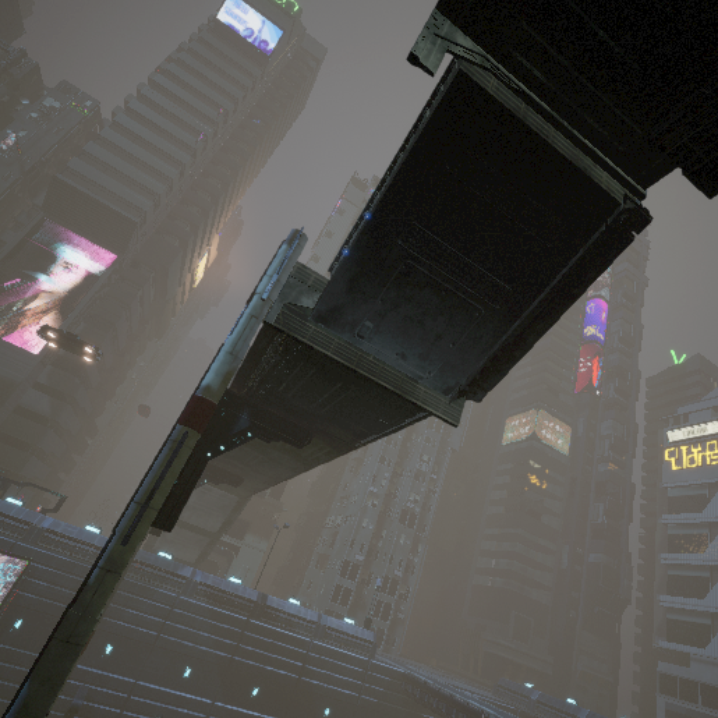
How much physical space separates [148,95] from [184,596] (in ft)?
195

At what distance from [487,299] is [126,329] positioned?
61094 mm

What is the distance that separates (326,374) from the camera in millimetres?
12524

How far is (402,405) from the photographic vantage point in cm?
1253

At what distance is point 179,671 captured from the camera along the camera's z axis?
33850 millimetres

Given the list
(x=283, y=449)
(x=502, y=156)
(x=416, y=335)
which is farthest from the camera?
(x=283, y=449)

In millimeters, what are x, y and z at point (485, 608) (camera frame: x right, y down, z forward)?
(19830, 38903, 66118)

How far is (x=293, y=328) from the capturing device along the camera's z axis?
1062 centimetres

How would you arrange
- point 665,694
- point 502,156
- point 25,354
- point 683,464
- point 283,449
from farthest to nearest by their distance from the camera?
1. point 683,464
2. point 665,694
3. point 25,354
4. point 283,449
5. point 502,156

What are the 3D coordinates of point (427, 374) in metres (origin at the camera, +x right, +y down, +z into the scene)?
(1.78, 0.41, 11.39)

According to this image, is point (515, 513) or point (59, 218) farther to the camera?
point (515, 513)

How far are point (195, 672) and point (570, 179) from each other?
41.4 meters

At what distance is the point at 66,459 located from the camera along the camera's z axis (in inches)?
2451

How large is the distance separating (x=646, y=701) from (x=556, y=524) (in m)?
31.2

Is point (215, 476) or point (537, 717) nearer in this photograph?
point (215, 476)

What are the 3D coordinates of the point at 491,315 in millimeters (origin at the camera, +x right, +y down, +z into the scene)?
(3154, -1004, 10460)

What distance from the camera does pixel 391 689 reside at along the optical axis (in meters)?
38.9

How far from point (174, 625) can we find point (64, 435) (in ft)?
120

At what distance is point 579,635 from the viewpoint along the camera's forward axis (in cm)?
6230

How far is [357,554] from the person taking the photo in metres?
55.9

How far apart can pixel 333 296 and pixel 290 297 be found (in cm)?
110

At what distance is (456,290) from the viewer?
10.2 meters

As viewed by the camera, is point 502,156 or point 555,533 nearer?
point 502,156
